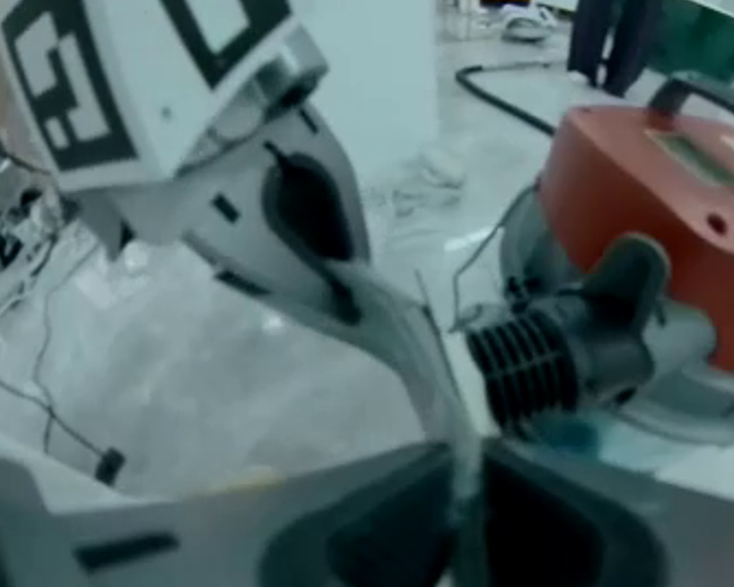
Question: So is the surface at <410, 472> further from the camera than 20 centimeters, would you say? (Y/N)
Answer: N.

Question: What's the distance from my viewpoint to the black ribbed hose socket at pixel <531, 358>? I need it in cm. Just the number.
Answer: 12.5

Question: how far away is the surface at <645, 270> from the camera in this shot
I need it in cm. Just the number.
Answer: 9.7

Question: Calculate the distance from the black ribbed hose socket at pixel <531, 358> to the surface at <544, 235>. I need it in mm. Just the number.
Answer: 108

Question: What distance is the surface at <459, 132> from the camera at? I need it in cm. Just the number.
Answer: 103.8

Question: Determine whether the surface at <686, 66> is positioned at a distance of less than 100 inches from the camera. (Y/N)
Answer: Y.

